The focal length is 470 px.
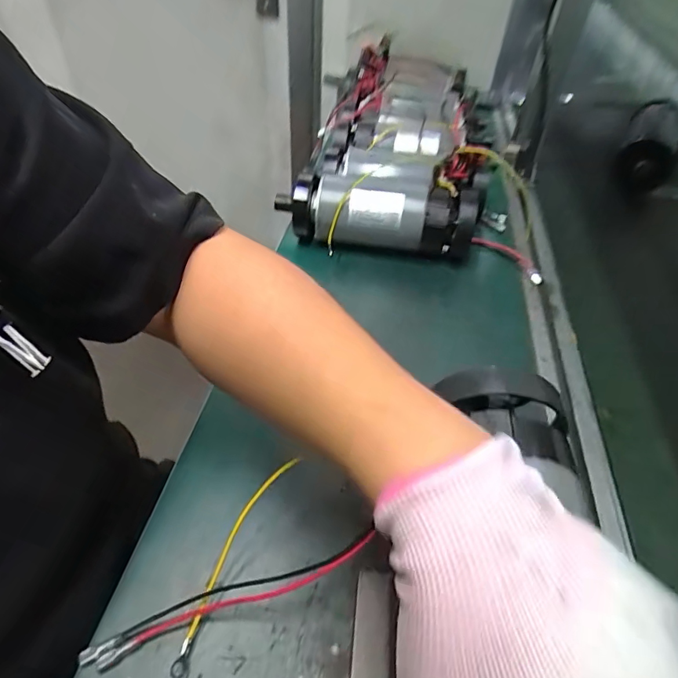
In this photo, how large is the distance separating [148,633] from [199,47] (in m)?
1.282

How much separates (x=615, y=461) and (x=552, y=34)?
0.731 metres

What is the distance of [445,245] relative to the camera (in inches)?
23.02

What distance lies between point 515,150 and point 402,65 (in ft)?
0.974

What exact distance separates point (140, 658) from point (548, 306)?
1.595 ft

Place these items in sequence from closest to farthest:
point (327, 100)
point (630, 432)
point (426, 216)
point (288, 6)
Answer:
point (630, 432), point (426, 216), point (288, 6), point (327, 100)

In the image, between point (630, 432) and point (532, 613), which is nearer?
point (532, 613)

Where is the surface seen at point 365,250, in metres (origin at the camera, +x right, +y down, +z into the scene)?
(0.034, -0.113, 0.597)

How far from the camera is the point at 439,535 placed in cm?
14.2

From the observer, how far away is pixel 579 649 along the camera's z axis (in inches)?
5.06

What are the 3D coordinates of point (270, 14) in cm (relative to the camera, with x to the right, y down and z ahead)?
(-14.5, -69.0, 99.1)

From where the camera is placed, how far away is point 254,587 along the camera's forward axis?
28.2cm

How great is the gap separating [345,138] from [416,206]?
221 millimetres

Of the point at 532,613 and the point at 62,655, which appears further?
the point at 62,655

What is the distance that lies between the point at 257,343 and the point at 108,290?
9.0cm

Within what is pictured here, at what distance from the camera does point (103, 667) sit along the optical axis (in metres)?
0.274

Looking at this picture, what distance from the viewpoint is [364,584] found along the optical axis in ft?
0.890

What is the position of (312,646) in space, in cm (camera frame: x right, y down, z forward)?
(-1.6, 19.0, 28.8)

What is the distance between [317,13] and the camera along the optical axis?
0.939 m

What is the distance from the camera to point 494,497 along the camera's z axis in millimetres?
146

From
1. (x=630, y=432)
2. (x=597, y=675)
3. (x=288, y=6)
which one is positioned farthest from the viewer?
(x=288, y=6)

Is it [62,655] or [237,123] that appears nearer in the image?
[62,655]

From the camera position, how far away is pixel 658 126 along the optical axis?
100.3 cm
